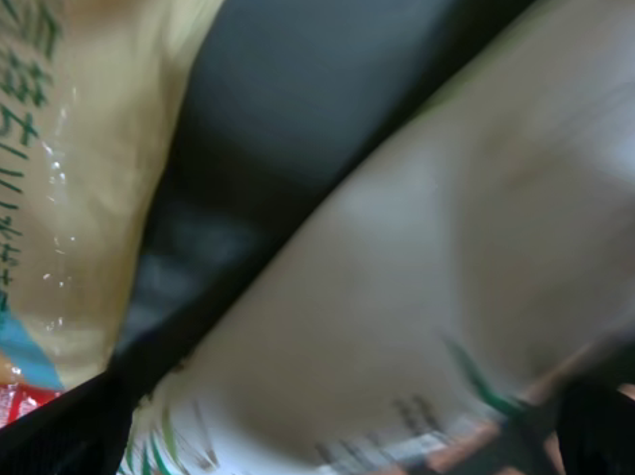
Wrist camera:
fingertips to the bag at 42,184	6.8 cm
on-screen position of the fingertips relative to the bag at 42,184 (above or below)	below
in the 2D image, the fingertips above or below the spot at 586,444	above
